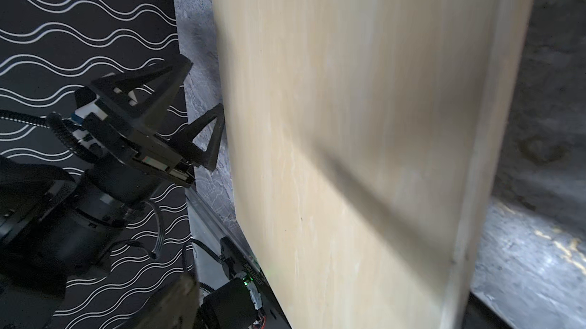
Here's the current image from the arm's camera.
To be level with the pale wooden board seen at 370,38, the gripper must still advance 29 millimeters.
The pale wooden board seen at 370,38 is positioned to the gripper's right.
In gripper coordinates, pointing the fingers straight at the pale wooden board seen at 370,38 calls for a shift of 18 millimeters to the right and 83 millimeters up.
